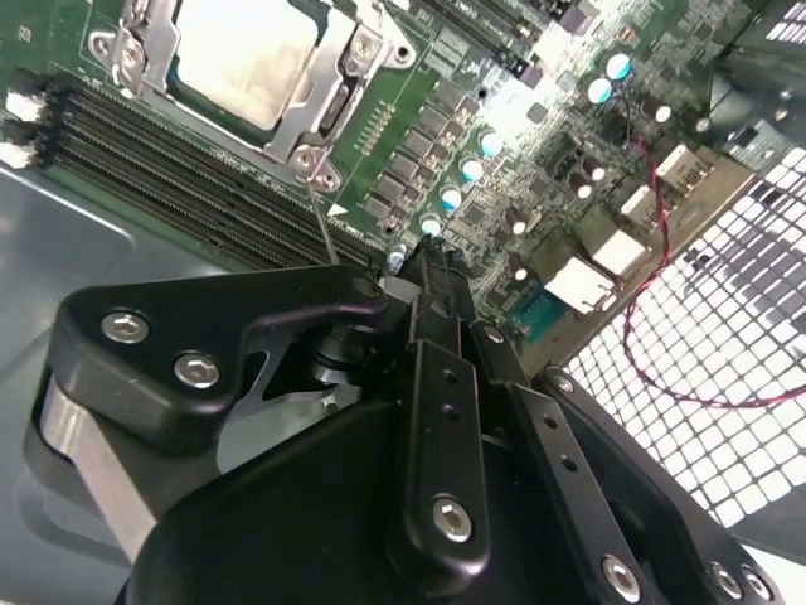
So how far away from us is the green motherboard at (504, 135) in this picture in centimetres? 19.1 centimetres
